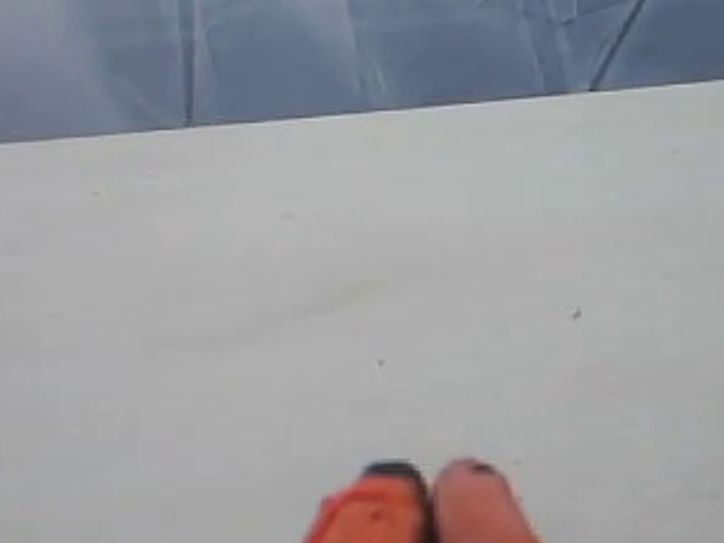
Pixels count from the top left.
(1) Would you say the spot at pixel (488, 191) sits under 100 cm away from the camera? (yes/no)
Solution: Yes.
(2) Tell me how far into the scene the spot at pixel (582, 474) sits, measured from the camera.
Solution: 41.1 cm.
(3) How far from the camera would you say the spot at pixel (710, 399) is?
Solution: Approximately 43.7 cm.
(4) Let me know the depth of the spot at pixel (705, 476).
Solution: 40.3 cm from the camera.
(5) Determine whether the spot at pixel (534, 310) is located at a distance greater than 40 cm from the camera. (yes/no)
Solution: Yes.
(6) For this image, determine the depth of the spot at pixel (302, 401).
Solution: Around 46.3 cm.
